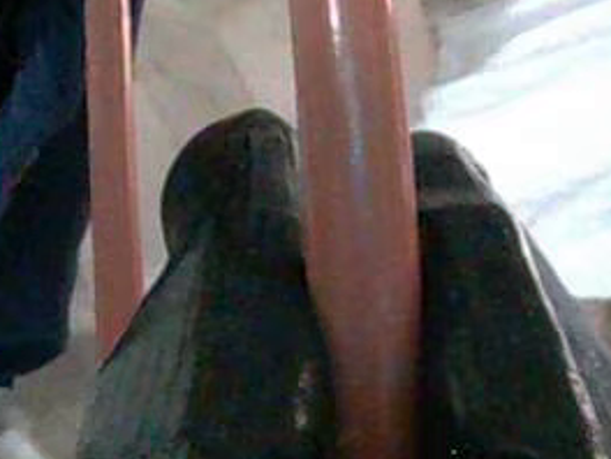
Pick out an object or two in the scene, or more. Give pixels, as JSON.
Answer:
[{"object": "pink hanger", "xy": [343, 165]}]

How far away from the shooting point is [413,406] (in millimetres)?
64

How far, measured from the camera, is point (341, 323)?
6.5 centimetres

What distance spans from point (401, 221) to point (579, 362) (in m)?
0.015

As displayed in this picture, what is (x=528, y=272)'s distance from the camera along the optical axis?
0.066 m

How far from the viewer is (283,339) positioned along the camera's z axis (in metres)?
0.062

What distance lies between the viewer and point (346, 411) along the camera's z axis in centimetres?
6.4

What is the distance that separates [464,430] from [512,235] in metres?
0.016

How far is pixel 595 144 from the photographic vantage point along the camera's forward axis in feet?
2.950

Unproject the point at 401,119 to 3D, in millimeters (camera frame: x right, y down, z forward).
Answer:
(7, -8, 69)

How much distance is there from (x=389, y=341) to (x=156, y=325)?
0.016m

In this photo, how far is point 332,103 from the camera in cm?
6.7

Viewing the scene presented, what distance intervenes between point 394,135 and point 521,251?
1.2 centimetres

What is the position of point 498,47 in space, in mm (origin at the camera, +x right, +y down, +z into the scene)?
(213, -202, 1040)

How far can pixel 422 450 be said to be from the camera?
6.4 centimetres
